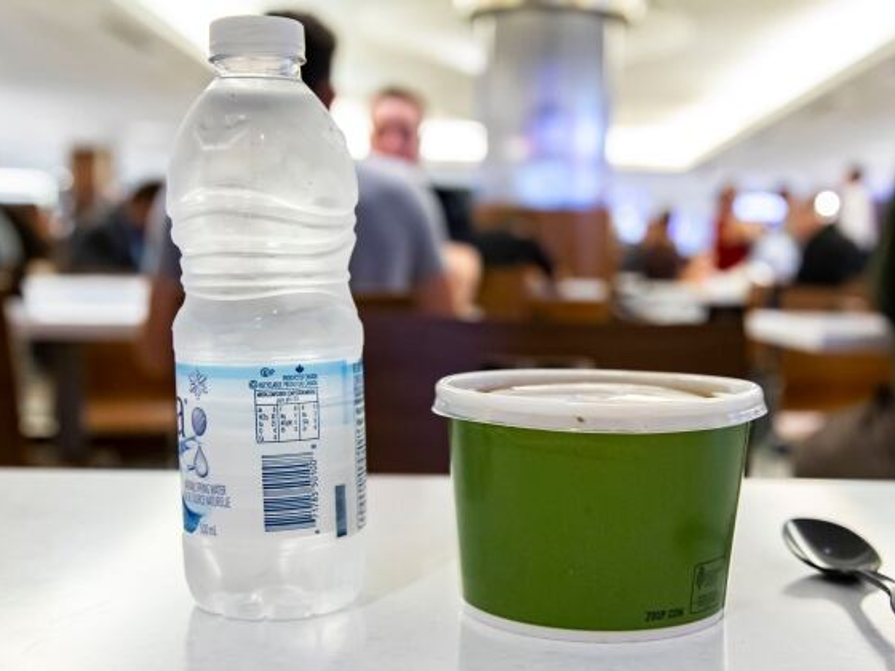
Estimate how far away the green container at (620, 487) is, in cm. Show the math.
Edges: (432, 410), (767, 410)
True size ≈ 17.7 cm
Size in the image = 767 − 432 = 335 px
Focal length ≈ 1000 px
Depth = focal length × true size ÷ size in the image = 1000 × 17.7 ÷ 335 = 52.8 cm
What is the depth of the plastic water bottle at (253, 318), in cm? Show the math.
Edges: (250, 15), (280, 621)
True size ≈ 34.9 cm
Size in the image = √((280 − 250)² + (621 − 15)²) = 607 px
Depth = focal length × true size ÷ size in the image = 1000 × 34.9 ÷ 607 = 57.5 cm
